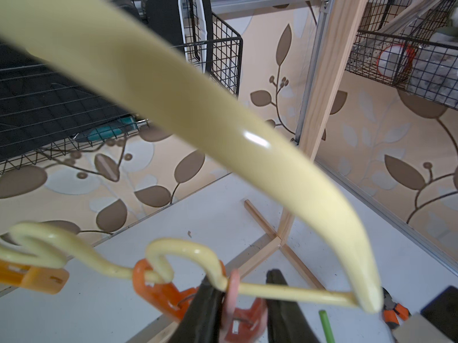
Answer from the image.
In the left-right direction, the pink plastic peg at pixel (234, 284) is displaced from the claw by 4 mm to the left.
